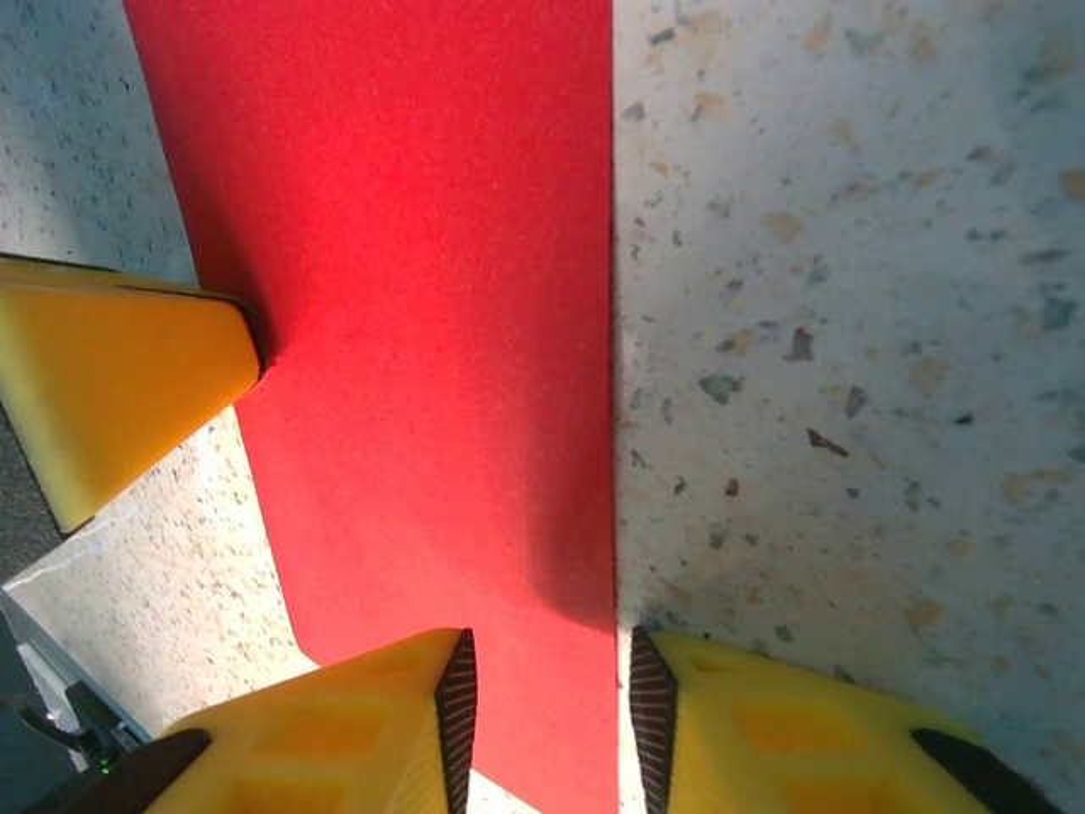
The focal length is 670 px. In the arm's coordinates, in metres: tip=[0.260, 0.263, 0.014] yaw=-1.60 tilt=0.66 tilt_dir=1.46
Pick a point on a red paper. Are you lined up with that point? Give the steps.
Red paper: at (390, 168)
Spot straight below the gripper: (584, 631)
Error right in the picture: about -0.030 m
Error up in the picture: about 0.064 m
Picture right, in the arm's axes = (cos(yaw), sin(yaw)) = (cos(-1.60), sin(-1.60)) = (-0.029, -1.000)
Picture up, in the arm's axes = (-sin(yaw), cos(yaw)) = (1.000, -0.029)
Move = error right * picture right + error up * picture up = -0.030 * (-0.029, -1.000) + 0.064 * (1.000, -0.029) = (0.065, 0.028) m
Target = tip + move = (0.260, 0.263) + (0.065, 0.028) = (0.325, 0.291) m
Length of the move = sqrt(0.065^2 + 0.028^2) = 0.071 m
Lined up (within 0.02 m)? 0.071 >= 0.02, so no
